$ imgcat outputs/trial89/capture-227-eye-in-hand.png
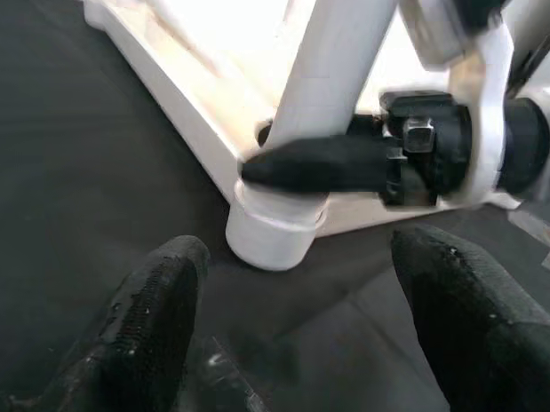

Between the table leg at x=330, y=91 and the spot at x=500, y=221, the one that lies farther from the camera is the spot at x=500, y=221.
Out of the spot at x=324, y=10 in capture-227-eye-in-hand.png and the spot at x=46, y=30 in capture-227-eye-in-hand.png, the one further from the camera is the spot at x=46, y=30 in capture-227-eye-in-hand.png.
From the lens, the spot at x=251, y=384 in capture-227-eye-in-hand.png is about 159 mm away.
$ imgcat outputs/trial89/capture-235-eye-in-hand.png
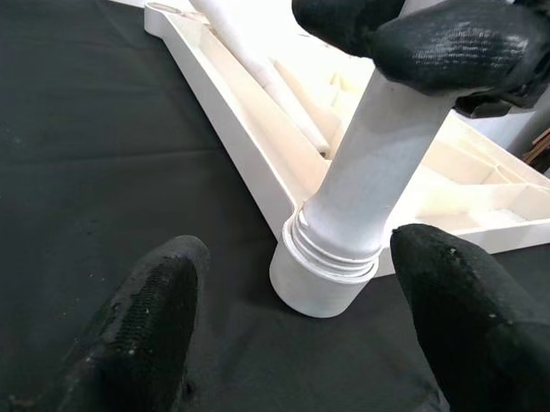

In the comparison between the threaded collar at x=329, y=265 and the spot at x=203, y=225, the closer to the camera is the threaded collar at x=329, y=265.
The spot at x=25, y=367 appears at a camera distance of 155 mm.
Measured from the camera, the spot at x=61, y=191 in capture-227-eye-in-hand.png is 213 mm away.
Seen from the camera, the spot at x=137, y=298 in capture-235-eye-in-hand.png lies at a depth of 67 mm.
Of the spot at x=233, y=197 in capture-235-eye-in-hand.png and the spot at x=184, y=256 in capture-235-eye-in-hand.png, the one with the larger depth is the spot at x=233, y=197 in capture-235-eye-in-hand.png.
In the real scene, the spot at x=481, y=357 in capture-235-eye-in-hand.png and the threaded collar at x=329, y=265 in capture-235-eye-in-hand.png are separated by 129 mm, point to point.
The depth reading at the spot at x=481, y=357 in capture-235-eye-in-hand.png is 62 mm.
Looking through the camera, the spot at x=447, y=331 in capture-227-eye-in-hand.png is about 70 mm away.
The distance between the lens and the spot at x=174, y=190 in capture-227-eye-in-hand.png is 243 mm.
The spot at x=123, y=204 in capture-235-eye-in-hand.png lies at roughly 246 mm from the camera.
